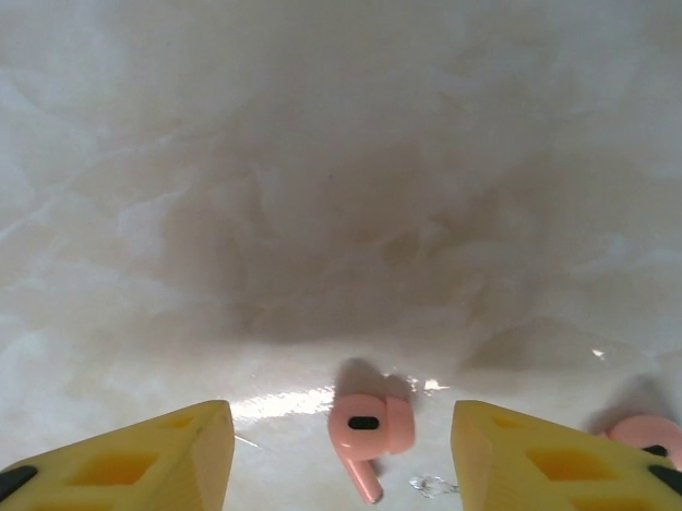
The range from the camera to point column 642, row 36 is 8.6cm.
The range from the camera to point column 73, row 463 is 6.5cm.
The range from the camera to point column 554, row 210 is 9.5cm.
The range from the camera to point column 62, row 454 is 6.7cm.
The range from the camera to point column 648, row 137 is 9.0cm.
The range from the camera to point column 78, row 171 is 10.5cm.
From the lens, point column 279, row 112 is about 9.7cm away.
